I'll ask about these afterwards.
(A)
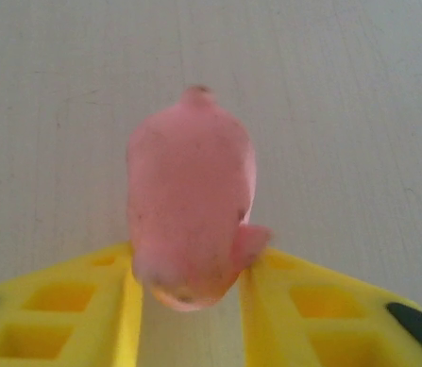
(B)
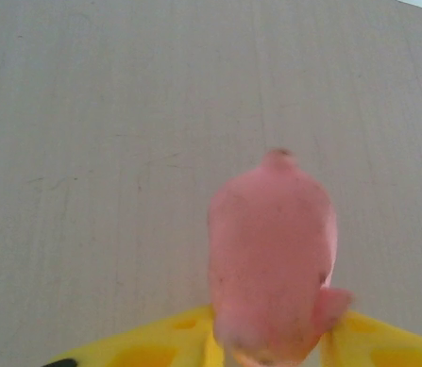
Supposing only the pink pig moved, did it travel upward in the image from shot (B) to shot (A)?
Yes.
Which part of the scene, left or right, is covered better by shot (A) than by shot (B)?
Right.
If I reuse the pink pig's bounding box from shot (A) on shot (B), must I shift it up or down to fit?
Down.
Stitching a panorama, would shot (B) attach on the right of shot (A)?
No.
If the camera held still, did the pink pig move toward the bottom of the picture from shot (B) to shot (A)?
No.
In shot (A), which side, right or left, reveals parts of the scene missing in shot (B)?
Right.
